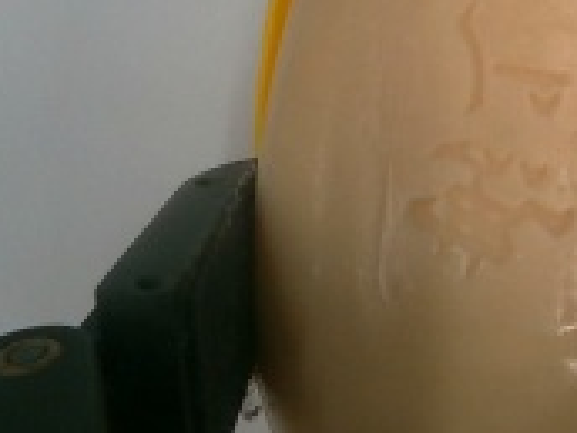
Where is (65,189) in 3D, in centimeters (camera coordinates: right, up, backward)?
(-4.9, 0.6, -17.5)

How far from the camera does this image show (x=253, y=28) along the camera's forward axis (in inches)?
6.76

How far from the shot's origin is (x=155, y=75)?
0.174 m

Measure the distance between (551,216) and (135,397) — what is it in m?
0.045

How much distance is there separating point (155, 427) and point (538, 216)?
0.043m

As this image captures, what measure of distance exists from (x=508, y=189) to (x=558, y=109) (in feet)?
0.034

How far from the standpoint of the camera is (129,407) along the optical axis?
74 millimetres

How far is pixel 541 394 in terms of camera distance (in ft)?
0.244

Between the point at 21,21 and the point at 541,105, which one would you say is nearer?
the point at 541,105

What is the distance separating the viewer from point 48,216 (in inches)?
6.90

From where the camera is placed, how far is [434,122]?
0.076 meters

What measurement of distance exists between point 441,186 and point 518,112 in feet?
0.037

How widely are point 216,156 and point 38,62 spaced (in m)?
0.046

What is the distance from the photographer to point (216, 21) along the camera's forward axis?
0.566 feet

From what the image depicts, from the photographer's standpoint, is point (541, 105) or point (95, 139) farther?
point (95, 139)

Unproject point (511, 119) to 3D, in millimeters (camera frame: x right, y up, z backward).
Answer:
(24, 10, -74)

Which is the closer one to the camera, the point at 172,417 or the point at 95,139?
the point at 172,417

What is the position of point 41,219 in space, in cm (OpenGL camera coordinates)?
(-5.4, 0.0, -17.5)

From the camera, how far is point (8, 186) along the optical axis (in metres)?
0.177

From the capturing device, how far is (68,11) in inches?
6.95
